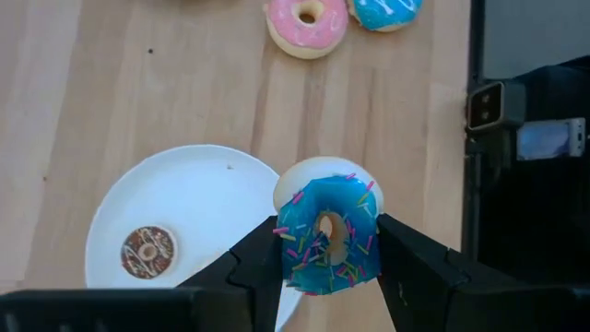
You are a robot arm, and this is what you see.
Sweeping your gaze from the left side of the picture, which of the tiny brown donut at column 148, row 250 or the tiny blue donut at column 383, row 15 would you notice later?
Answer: The tiny blue donut.
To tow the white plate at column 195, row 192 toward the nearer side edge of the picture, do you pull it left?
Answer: Yes.
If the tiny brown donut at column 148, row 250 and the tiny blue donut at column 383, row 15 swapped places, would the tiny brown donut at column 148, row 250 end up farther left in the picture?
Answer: No.
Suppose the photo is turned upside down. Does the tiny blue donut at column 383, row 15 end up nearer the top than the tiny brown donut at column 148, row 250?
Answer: No.
